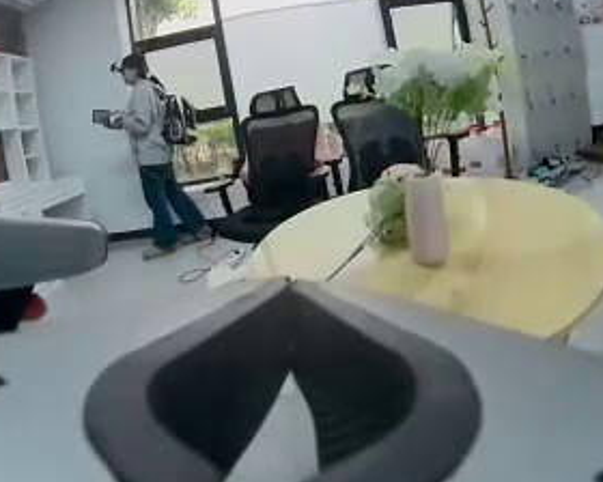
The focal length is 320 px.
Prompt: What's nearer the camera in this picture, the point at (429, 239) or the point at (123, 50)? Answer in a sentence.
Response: Of the point at (123, 50) and the point at (429, 239), the one nearer the lens is the point at (429, 239).

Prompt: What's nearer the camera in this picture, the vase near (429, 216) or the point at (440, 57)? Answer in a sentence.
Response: Of the point at (440, 57) and the vase near (429, 216), the one nearer the lens is the point at (440, 57).

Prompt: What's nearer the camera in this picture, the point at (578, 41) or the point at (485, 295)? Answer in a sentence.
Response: Of the point at (485, 295) and the point at (578, 41), the one nearer the lens is the point at (485, 295).

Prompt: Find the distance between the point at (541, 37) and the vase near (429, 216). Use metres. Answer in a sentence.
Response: The distance from the point at (541, 37) to the vase near (429, 216) is 3.19m.

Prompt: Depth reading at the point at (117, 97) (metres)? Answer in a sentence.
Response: The range from the camera to the point at (117, 97) is 2.59m.

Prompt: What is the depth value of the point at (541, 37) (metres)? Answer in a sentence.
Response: From where the picture was taken, the point at (541, 37) is about 2.17m away.

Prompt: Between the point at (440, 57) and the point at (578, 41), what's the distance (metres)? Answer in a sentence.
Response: A straight line from the point at (440, 57) to the point at (578, 41) would be 3.58m long.

